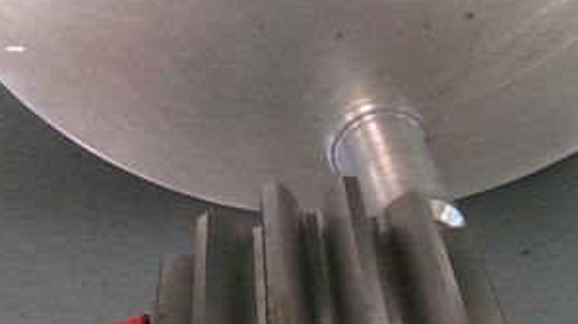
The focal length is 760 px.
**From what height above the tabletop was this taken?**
10.8 centimetres

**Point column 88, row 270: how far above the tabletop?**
0.0 centimetres

